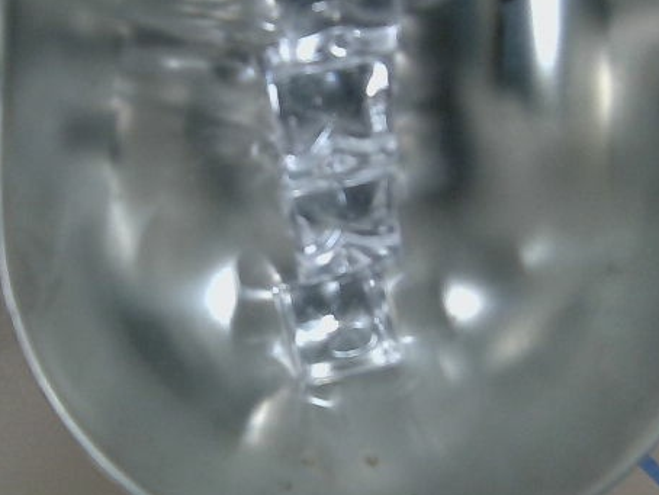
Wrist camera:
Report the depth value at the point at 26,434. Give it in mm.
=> About 359 mm.
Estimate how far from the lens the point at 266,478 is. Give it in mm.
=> Roughly 153 mm.
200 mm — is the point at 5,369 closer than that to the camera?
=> No
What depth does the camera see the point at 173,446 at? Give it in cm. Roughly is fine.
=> 16 cm from the camera.
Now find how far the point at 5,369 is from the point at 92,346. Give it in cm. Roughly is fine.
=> Approximately 20 cm.
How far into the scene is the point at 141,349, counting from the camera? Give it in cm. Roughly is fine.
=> Close to 17 cm.
